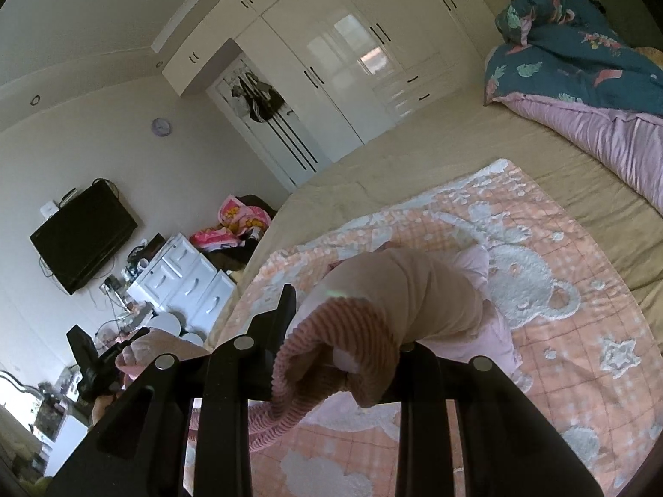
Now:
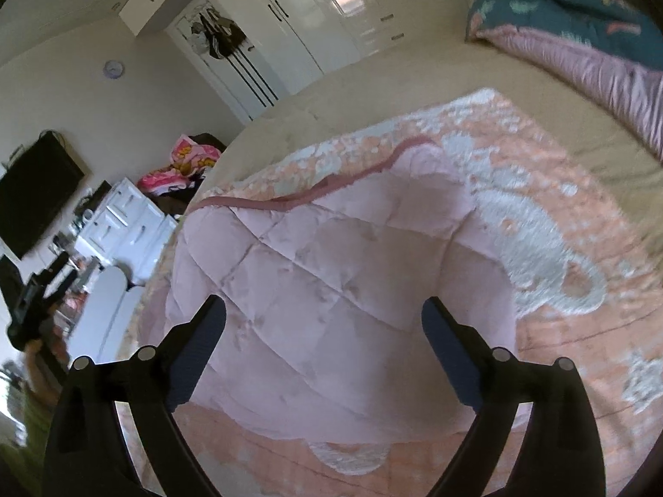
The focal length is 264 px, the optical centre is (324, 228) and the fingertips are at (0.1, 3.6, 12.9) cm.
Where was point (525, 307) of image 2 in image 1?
[524, 319]
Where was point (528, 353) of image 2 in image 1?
[527, 347]
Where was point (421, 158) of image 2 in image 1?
[454, 225]
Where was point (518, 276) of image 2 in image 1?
[519, 301]
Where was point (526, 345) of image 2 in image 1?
[526, 342]
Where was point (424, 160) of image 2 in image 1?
[456, 226]
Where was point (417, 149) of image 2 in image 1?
[450, 217]
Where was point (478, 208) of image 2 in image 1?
[494, 260]
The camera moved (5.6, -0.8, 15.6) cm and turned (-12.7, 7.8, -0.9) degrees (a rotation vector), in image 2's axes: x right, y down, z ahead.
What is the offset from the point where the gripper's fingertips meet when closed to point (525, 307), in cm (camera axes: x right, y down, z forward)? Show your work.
In image 1: (524, 319)
Lens distortion: too large to triangulate
Depth ≈ 19.0 cm
Right of the camera ≈ 19.4 cm
Down from the camera ≈ 7.6 cm
Offset = (right, down, depth) - fingertips = (19.4, 7.6, 19.0) - (0.1, 3.6, 12.9) = (19.3, 4.0, 6.1) cm
Is that point where the fingertips would close? no
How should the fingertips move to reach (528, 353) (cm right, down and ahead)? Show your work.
In image 1: (527, 347)
Lens distortion: too large to triangulate
Depth ≈ 16.2 cm
Right of the camera ≈ 18.3 cm
Down from the camera ≈ 11.2 cm
Offset = (right, down, depth) - fingertips = (18.3, 11.2, 16.2) - (0.1, 3.6, 12.9) = (18.2, 7.6, 3.3) cm
Is that point where the fingertips would close? no
